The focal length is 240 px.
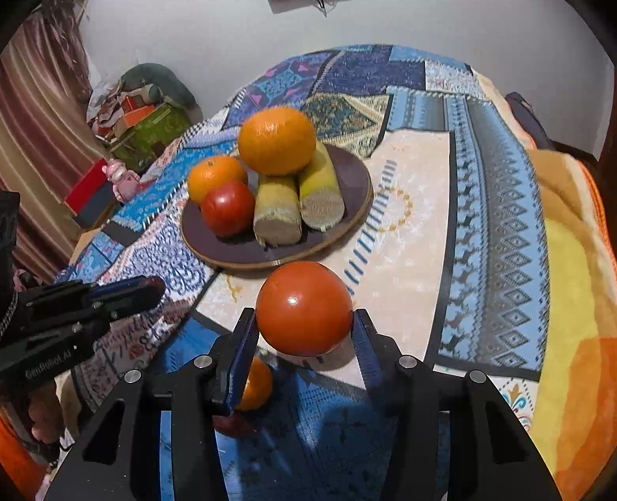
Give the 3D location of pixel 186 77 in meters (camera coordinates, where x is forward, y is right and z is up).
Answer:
(1.151, -0.790, 1.144)

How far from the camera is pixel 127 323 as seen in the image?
0.545ft

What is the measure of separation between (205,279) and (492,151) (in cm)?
29.6

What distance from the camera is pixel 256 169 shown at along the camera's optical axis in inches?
7.69

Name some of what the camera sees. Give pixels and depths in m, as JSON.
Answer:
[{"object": "small orange", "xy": [257, 386], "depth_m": 0.114}, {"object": "dark reddish fruit", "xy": [235, 425], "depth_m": 0.104}, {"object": "red tomato", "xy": [228, 208], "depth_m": 0.188}, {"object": "dark round plate", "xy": [349, 169], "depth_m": 0.234}]

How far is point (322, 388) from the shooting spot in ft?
0.404

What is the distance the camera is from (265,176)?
209 mm

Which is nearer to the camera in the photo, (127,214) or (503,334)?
(503,334)

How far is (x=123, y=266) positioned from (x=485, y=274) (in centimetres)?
34.9

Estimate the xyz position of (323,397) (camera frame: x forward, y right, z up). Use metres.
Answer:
(0.119, 0.009, -0.083)

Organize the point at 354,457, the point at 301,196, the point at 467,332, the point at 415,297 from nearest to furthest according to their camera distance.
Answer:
the point at 354,457 → the point at 467,332 → the point at 415,297 → the point at 301,196

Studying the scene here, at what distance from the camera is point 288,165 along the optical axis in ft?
0.627

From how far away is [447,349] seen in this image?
0.120 m

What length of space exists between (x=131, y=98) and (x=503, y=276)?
1804 mm

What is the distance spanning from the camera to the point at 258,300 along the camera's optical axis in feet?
0.374

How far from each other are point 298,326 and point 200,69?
1.691 m

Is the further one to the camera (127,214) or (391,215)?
(127,214)

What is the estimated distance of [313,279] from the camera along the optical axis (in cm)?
11.0
